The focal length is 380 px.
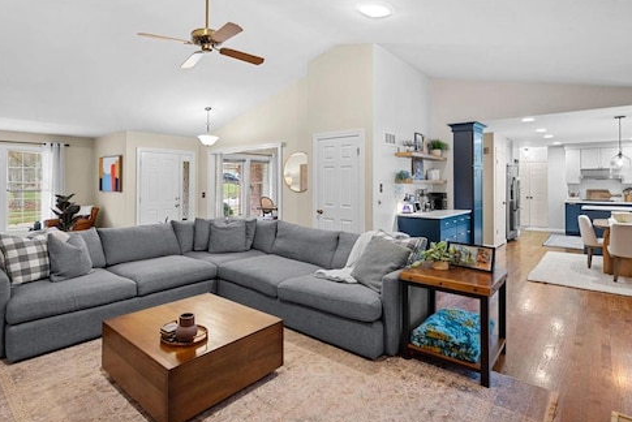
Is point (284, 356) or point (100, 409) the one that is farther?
point (284, 356)

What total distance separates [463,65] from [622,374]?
376 cm

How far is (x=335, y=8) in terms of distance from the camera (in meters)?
3.52

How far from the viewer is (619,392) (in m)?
2.68

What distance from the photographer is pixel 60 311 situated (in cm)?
278

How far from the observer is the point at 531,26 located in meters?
3.36

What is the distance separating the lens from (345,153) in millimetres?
5143

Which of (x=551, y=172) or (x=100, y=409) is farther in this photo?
(x=551, y=172)

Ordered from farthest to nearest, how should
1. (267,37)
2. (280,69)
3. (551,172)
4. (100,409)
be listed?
(551,172) > (280,69) > (267,37) > (100,409)

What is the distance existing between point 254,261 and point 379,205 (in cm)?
192

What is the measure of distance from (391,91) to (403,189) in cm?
140

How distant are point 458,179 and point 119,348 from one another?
18.0 ft

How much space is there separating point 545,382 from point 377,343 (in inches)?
42.5

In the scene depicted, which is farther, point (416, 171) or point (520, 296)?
point (416, 171)

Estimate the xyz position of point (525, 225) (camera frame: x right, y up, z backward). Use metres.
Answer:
(5.63, -0.36, -11.02)

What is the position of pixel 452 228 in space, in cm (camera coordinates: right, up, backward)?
(189, -23, -560)

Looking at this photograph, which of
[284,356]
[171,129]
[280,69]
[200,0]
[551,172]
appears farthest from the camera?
[551,172]

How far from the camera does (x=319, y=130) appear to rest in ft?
17.8

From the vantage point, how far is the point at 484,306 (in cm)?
255

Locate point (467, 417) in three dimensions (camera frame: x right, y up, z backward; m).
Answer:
(0.82, -1.13, -2.29)

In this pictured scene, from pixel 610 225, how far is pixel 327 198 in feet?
12.4

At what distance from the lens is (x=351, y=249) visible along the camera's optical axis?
12.2 feet

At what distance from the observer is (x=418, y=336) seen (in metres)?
2.91
